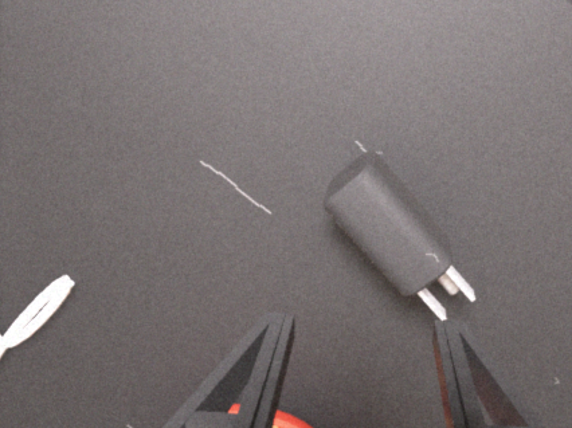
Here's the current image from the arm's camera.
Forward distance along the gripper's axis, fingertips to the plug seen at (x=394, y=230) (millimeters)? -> 76 mm.
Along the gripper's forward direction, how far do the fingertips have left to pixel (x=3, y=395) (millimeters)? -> 112 mm.
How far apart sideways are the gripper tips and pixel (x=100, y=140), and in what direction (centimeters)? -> 10 cm to the left.
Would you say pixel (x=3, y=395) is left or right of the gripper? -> Left.
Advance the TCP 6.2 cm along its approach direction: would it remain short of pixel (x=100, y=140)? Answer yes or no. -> Yes.
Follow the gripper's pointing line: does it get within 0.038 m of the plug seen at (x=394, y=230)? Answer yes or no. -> Yes.
